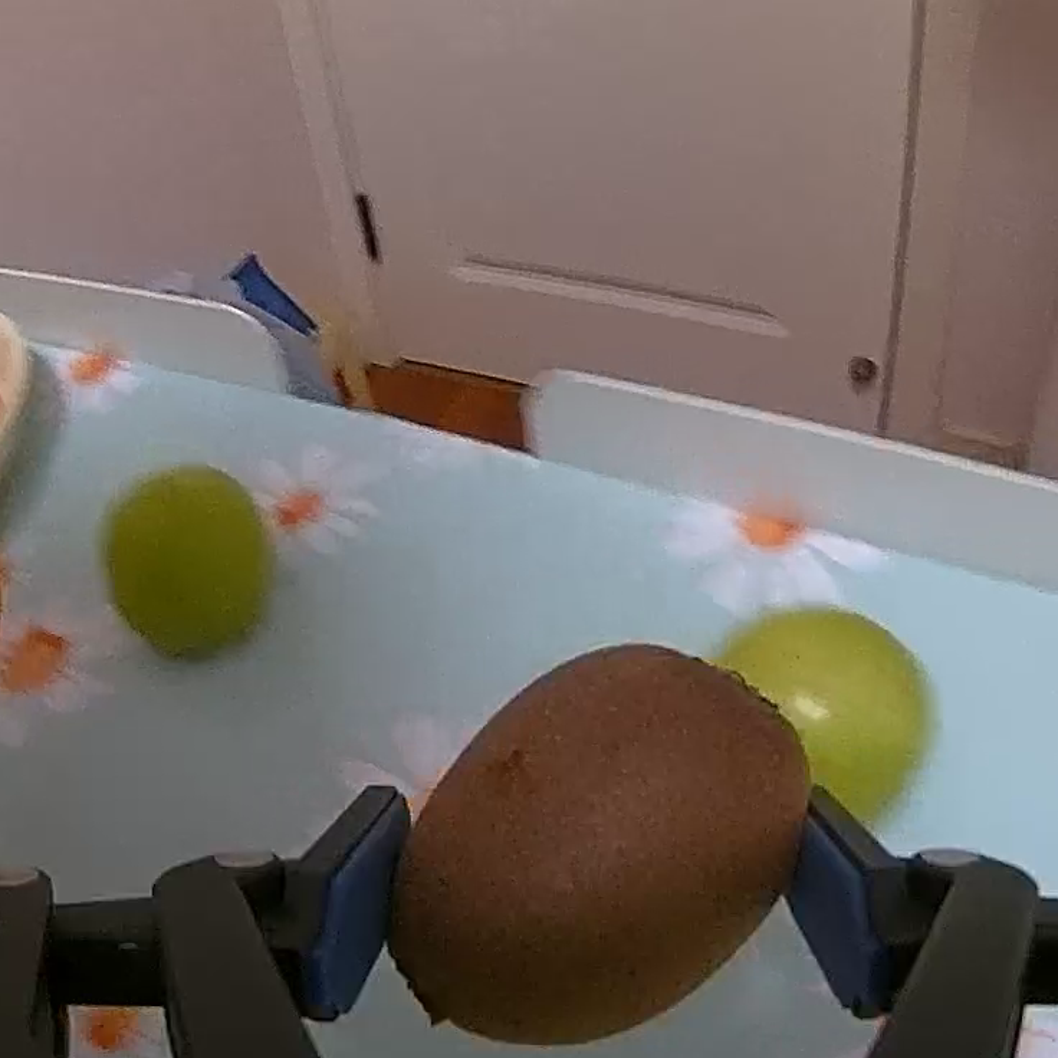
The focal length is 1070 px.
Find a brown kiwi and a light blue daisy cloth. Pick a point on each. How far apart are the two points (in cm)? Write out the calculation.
Brown kiwi: pixel (598, 844), depth ≈ 11.8 cm
Light blue daisy cloth: pixel (519, 578), depth ≈ 31.4 cm
Difference in the image plane ≈ 3.3 cm
Depth difference = 31.4 − 11.8 = 19.6 cm
Straight-line distance = √(difference in the image plane² + depth difference²) = √(3.3² + 19.6²) = 19.9 cm
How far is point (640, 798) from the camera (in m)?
0.120
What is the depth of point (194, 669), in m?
0.300
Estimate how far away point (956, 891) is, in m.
0.090
